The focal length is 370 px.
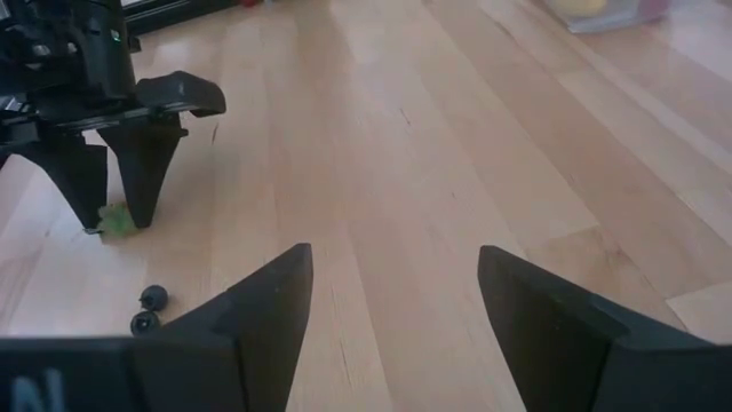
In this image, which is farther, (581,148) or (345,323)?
(581,148)

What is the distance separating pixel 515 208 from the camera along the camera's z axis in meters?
0.23

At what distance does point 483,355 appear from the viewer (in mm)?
177

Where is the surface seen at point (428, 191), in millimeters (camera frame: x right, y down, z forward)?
(41, -10, 246)

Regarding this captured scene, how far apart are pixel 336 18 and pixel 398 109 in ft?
0.64

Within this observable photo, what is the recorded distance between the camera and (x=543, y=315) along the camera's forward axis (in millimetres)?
75

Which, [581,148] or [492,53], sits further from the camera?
[492,53]

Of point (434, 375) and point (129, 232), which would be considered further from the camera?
point (129, 232)

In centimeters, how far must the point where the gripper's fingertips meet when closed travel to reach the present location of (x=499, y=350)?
10.0

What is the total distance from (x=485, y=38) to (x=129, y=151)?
312mm

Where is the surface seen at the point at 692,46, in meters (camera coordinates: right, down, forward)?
(0.251, -0.123, 0.283)

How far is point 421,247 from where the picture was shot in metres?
0.22

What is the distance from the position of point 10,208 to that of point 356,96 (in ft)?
1.06

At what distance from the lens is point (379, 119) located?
0.30 metres

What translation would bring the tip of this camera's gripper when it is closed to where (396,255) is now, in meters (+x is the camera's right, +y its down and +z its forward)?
(0.007, 0.011, 0.112)

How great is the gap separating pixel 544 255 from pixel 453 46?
230mm

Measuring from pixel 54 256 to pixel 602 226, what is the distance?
14.80 inches

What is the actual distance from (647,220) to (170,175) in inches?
13.43

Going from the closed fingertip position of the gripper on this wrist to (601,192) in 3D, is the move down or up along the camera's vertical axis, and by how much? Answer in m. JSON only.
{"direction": "up", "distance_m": 0.026}

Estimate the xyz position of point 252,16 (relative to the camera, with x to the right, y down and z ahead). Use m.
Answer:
(-0.151, -0.249, 0.484)

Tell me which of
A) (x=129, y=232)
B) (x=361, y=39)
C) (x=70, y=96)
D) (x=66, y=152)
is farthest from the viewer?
(x=361, y=39)

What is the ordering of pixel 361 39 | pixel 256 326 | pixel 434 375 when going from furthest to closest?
pixel 361 39 → pixel 434 375 → pixel 256 326

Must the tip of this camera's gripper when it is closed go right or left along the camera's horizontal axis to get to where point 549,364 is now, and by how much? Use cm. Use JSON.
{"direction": "right", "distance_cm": 2.6}

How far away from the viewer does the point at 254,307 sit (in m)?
0.07

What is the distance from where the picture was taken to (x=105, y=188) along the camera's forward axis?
0.28 metres

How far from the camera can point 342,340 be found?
0.20 m

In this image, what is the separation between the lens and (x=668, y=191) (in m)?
0.21
